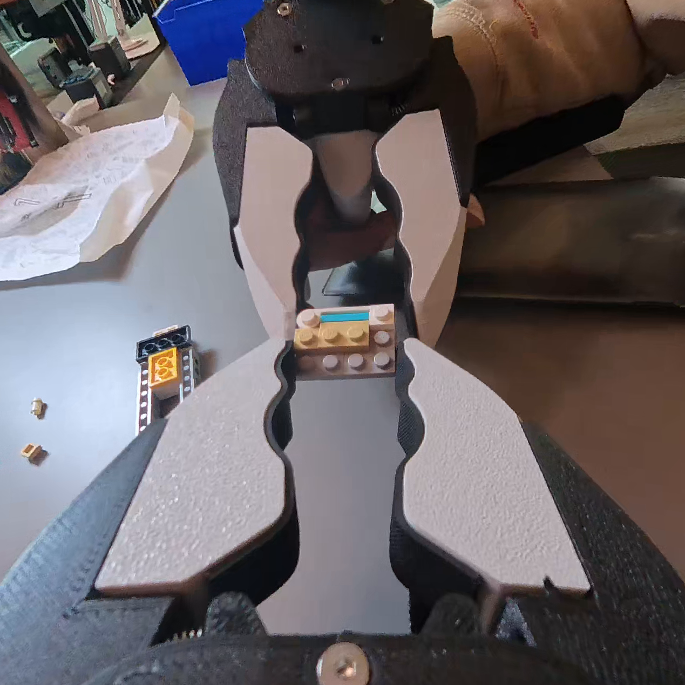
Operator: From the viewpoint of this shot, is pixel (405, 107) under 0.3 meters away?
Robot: Yes.
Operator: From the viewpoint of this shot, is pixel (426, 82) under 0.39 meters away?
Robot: Yes.
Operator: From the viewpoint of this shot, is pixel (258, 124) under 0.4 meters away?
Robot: Yes.
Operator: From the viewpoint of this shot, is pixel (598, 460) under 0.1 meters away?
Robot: No.
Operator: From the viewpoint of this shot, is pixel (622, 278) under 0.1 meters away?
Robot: No.
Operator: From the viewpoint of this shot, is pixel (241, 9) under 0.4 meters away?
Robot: No.
